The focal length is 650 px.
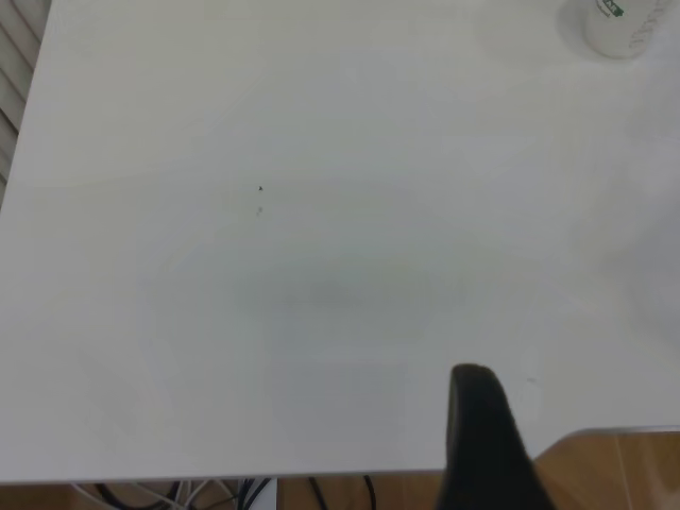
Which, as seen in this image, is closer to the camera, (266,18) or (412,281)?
(412,281)

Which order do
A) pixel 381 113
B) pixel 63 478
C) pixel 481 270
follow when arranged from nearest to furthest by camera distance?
pixel 63 478, pixel 481 270, pixel 381 113

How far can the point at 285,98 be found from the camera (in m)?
0.595

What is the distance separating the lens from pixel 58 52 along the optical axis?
62.5cm

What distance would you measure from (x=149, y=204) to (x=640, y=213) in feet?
1.331

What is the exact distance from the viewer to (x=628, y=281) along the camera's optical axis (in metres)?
0.510

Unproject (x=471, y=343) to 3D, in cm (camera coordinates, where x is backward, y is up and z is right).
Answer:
(-49.2, -6.1, 9.4)

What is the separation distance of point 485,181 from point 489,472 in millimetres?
484

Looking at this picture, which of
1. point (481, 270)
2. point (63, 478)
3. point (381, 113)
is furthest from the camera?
point (381, 113)

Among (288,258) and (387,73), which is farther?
(387,73)

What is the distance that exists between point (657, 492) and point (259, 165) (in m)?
0.866

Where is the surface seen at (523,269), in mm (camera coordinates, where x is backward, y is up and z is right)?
(-516, -5, 139)

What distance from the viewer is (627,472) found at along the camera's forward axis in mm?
1055

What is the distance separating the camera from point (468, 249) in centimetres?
52.6

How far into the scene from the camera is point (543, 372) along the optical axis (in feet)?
1.580

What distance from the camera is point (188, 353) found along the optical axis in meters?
0.496

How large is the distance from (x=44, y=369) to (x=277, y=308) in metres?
0.180

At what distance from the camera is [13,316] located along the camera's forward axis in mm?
513

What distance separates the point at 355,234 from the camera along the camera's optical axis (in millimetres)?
534

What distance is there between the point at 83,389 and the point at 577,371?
365 mm

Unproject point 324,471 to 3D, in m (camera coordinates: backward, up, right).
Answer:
(-0.458, -0.146, -0.016)

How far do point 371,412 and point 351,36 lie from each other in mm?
358

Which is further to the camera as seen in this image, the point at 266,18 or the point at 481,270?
the point at 266,18
